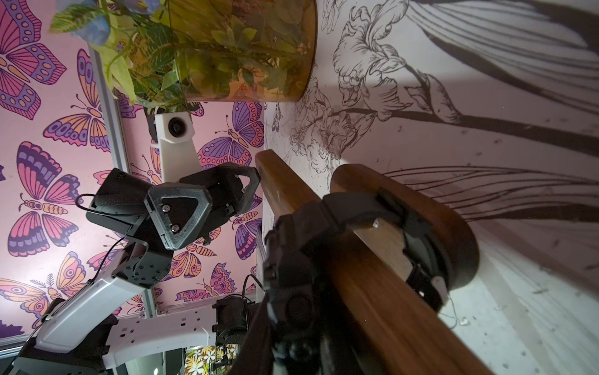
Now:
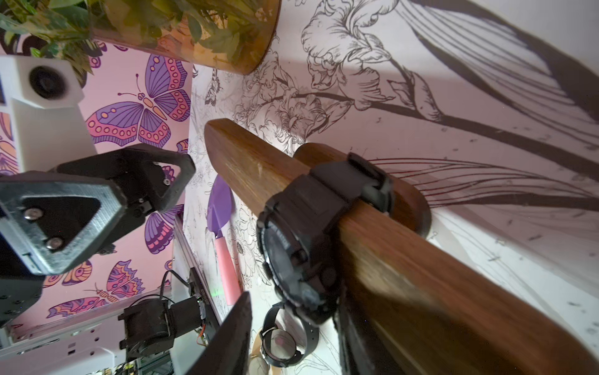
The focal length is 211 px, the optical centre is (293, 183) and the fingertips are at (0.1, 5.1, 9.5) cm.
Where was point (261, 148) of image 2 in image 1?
[283, 176]
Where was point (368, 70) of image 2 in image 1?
[386, 80]
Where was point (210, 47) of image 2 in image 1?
[267, 85]
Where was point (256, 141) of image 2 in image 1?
[283, 169]
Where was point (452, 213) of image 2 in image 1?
[482, 230]
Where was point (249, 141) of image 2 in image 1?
[277, 170]
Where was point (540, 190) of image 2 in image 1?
[592, 200]
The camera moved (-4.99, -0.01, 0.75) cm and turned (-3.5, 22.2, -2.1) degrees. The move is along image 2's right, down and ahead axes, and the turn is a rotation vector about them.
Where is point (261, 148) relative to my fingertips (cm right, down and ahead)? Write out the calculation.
Match in image 1: (283, 176)
Lens distortion: small
With the camera's turn undone = (283, 176) rotated by (3.5, -22.2, 2.1) degrees = (195, 159)
Parallax in x = 195 − 261 = -66 px
Pixels from centre = 195 − 293 = -98 px
Depth = (focal length × move right − pixels from centre × move ahead) ÷ parallax = (211 × (-4.99) − (-98) × 0.75) ÷ (-66) = (-1052.89 − (-73.5)) ÷ (-66) = -979.39 ÷ (-66) = 14.8 cm
Right of the camera ≈ -2.3 cm
Down from the camera ≈ -2.3 cm
From the fingertips = (right, down, depth) − fingertips = (-2.3, -2.3, 14.8) − (0.1, 5.1, 9.5) = (-2.4, -7.4, 5.3) cm
Between the fingers? no
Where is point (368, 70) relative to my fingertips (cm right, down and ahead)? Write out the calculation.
Match in image 1: (386, 80)
Lens distortion: small
With the camera's turn undone = (386, 80) rotated by (3.5, -22.2, 2.1) degrees = (304, 75)
Parallax in x = 304 − 368 = -64 px
Pixels from centre = 304 − 293 = 11 px
Depth = (focal length × move right − pixels from centre × move ahead) ÷ parallax = (211 × (-4.99) − 11 × 0.75) ÷ (-64) = (-1052.89 − 8.25) ÷ (-64) = -1061.14 ÷ (-64) = 16.6 cm
Right of the camera ≈ 5.9 cm
Down from the camera ≈ -8.3 cm
From the fingertips = (right, down, depth) − fingertips = (5.9, -8.3, 16.6) − (0.1, 5.1, 9.5) = (5.8, -13.4, 7.1) cm
Between the fingers? no
